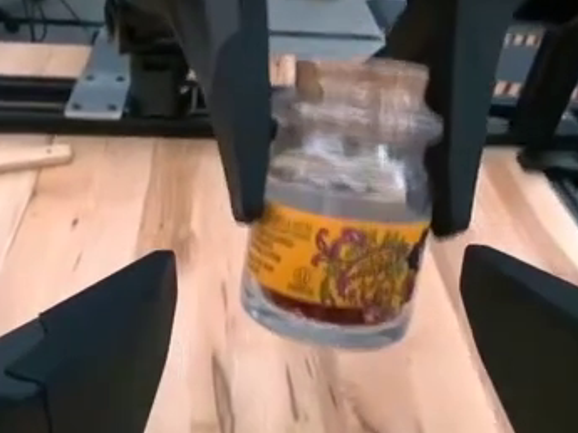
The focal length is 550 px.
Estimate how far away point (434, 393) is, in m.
0.326
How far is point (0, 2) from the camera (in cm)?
246.8
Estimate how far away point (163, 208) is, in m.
0.433
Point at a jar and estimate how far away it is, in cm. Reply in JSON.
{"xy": [340, 230], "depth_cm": 10.9}
